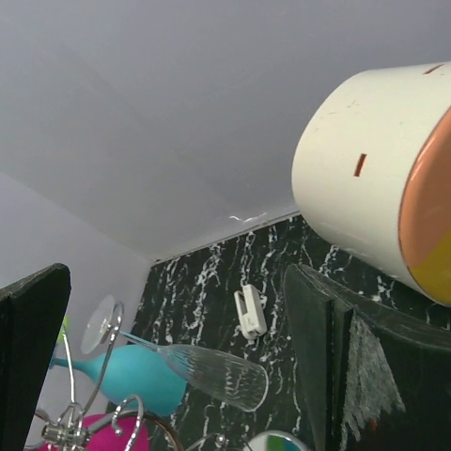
Operator: Determine whether the small white plastic clip is wider than 2.1 cm.
Robot: yes
